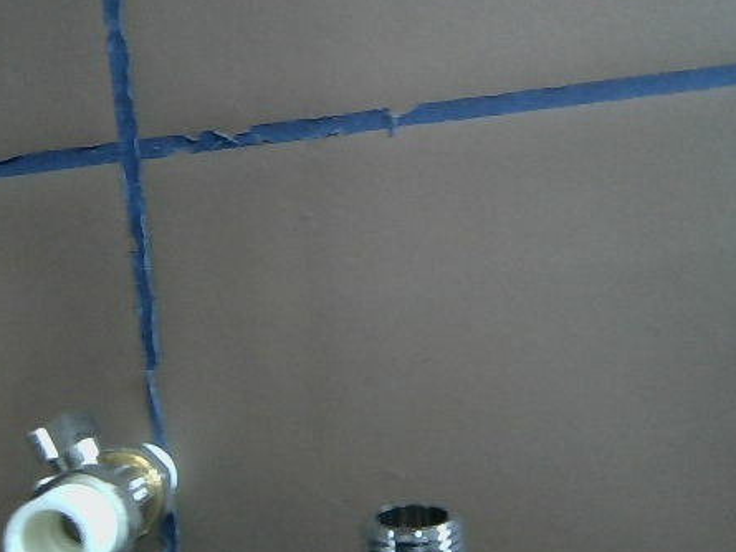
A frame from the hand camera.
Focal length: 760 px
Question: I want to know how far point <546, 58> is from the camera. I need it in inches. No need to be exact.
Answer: 14 inches

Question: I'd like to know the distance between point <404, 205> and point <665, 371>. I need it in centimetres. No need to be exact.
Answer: 14 centimetres

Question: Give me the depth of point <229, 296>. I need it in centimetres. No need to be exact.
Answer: 36 centimetres

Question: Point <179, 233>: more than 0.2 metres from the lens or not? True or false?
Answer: True

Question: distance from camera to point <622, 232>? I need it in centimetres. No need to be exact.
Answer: 35 centimetres

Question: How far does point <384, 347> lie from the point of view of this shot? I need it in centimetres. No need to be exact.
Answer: 36 centimetres

